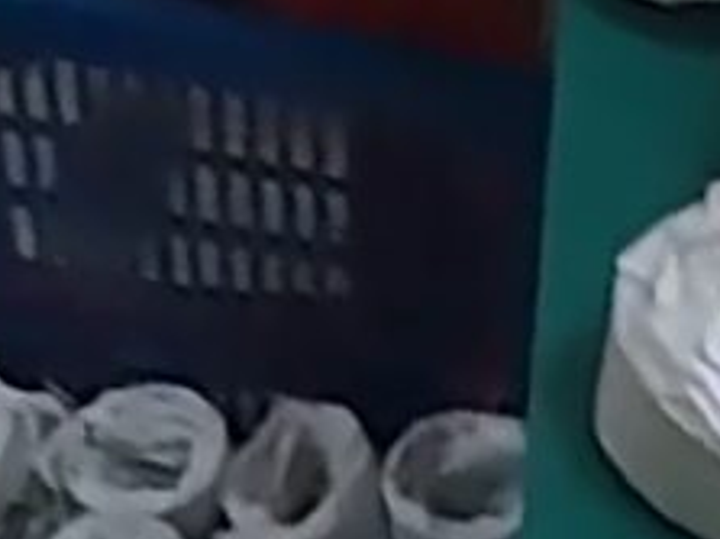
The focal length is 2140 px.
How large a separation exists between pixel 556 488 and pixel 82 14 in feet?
2.19

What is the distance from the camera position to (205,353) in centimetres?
132.0

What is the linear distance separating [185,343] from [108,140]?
0.17m

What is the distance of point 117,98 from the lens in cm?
117.1

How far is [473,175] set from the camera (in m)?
1.13

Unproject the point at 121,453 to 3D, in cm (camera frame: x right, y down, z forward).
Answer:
(-14.4, 11.1, 131.2)

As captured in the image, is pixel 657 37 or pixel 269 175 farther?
pixel 269 175

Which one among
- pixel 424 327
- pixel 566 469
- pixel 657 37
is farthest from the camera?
pixel 424 327

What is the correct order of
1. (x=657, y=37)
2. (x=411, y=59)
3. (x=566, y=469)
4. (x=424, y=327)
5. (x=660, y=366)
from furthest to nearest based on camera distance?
(x=424, y=327) → (x=411, y=59) → (x=657, y=37) → (x=566, y=469) → (x=660, y=366)

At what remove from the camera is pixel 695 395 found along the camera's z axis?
472 millimetres

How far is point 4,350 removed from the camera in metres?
1.35

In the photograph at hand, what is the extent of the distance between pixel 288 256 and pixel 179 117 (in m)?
0.12

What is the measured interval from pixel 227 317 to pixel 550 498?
0.79 metres

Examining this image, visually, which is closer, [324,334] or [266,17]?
[266,17]

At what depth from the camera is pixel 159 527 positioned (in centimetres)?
126.1

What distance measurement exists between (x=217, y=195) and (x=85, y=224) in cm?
9.7

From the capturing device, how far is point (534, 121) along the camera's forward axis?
1.09 m

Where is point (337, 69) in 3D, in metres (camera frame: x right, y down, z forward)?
(-0.012, -0.106, 1.131)

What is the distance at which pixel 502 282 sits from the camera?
3.865 feet

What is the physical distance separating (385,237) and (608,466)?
0.68 m

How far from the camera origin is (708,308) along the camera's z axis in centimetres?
48.0

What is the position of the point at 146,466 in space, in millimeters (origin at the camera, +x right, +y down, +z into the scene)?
(-128, 118, 1305)

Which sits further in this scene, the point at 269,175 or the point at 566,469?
the point at 269,175
